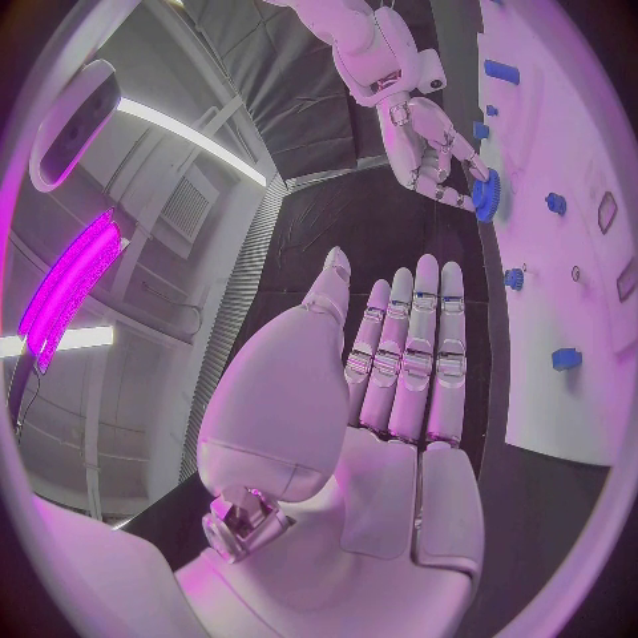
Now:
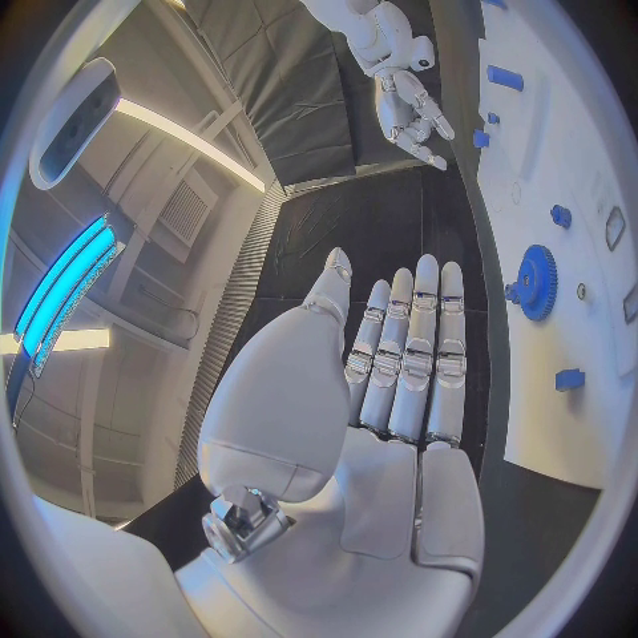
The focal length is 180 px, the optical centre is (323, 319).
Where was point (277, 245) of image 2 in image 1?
[279, 239]
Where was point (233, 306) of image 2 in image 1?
[236, 300]
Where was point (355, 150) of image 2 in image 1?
[356, 143]
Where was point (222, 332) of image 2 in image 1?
[226, 327]
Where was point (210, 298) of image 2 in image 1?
[213, 293]
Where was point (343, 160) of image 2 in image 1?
[344, 152]
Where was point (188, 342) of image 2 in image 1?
[191, 337]
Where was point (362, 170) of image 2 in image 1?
[363, 163]
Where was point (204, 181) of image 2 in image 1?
[205, 177]
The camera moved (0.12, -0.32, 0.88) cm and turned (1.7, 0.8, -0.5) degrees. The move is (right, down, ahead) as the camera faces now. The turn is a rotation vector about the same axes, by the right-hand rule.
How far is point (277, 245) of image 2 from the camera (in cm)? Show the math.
Match in image 1: (279, 239)
Lens distortion: too large to triangulate
Depth ≈ 119.9 cm
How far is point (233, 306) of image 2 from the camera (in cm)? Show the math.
Match in image 1: (236, 300)
Lens distortion: too large to triangulate
Depth ≈ 128.9 cm
